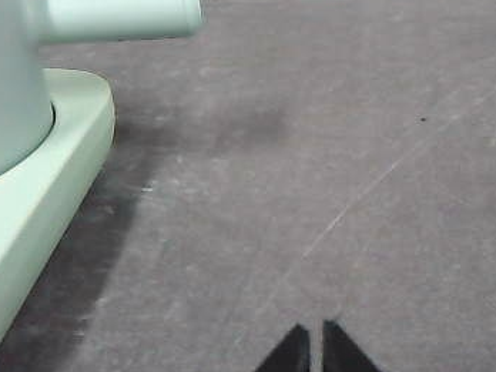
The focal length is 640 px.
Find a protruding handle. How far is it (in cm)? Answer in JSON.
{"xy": [117, 7], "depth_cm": 31.6}
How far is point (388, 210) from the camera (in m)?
0.359
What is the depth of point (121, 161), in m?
0.413
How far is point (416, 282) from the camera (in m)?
0.309
